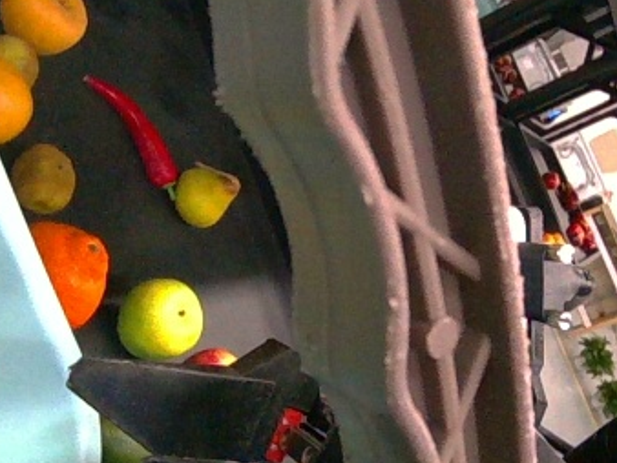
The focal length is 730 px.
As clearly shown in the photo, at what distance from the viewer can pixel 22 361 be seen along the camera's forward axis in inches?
9.87

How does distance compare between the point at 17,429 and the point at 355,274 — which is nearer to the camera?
the point at 355,274

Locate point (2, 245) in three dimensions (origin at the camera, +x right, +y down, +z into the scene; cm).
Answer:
(-9.6, 0.4, 23.6)

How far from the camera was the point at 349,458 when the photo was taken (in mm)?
65

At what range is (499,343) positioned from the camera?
0.064 m

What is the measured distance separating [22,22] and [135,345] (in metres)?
0.337

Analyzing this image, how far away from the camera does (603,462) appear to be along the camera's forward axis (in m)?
0.194

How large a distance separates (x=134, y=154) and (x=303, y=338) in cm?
83.2

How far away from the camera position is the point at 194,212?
0.880m

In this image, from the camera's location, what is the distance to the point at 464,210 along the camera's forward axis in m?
0.064

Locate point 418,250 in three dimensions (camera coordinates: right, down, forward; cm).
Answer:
(1.0, 0.2, 6.2)

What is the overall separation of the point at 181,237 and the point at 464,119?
2.742 feet

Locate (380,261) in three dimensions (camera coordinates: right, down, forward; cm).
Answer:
(0.6, 0.3, 6.0)

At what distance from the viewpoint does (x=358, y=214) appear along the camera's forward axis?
60 mm

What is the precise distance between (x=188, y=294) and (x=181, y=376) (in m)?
0.540

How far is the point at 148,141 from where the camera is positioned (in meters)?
0.867

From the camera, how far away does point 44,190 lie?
0.675 metres

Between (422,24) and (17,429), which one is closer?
(422,24)
